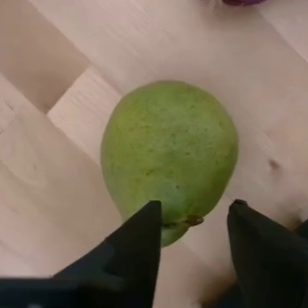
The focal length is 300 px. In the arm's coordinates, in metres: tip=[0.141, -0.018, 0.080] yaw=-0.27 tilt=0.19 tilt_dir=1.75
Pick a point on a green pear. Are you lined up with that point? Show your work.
Green pear: pixel (169, 156)
Where the gripper would land: (199, 206)
Error right in the image: about -0.011 m
Error up in the image: about 0.019 m
Image right, in the arm's axes = (cos(yaw), sin(yaw)) = (cos(-0.27), sin(-0.27)) = (0.964, -0.267)
Image up, in the arm's axes = (-sin(yaw), cos(yaw)) = (0.267, 0.964)
Move = error right * image right + error up * image up = -0.011 * (0.964, -0.267) + 0.019 * (0.267, 0.964) = (-0.006, 0.021) m
Target = tip + move = (0.141, -0.018) + (-0.006, 0.021) = (0.135, 0.003) m
Length of the move = sqrt((-0.006)^2 + 0.021^2) = 0.022 m
Lined up (within 0.02 m)? 0.022 >= 0.02, so no
